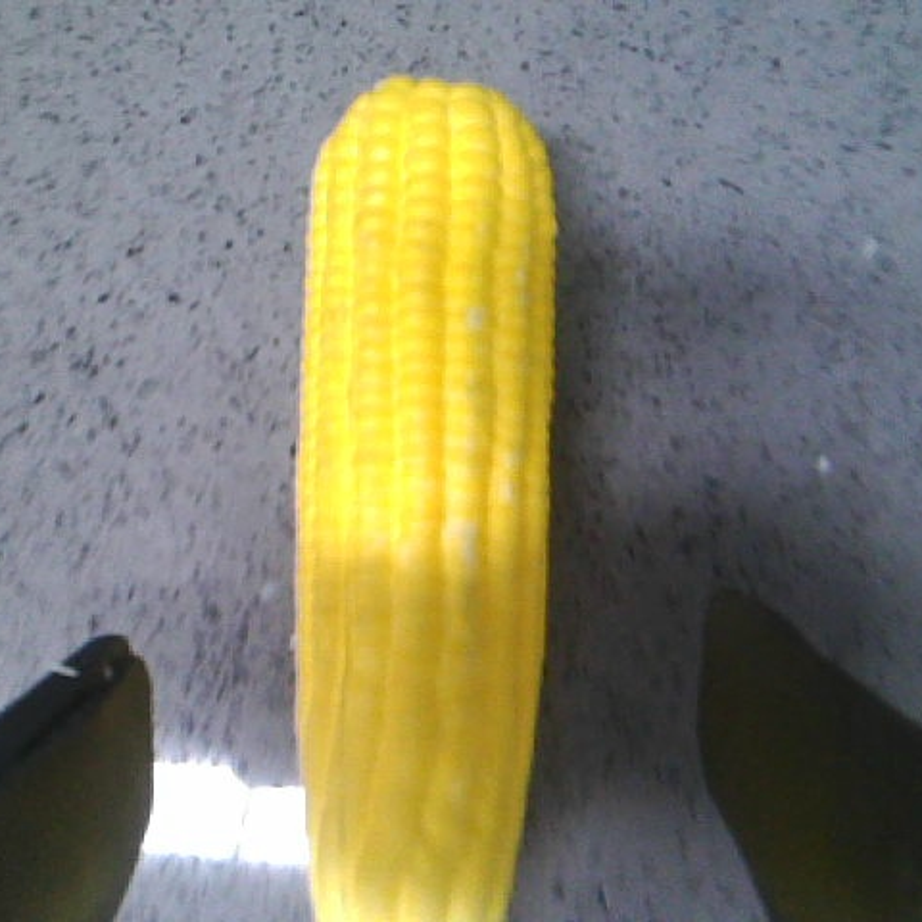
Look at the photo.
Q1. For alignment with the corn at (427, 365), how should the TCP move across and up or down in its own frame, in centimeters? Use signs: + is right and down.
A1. -0.1, -2.5

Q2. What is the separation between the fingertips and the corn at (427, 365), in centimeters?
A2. 6.6

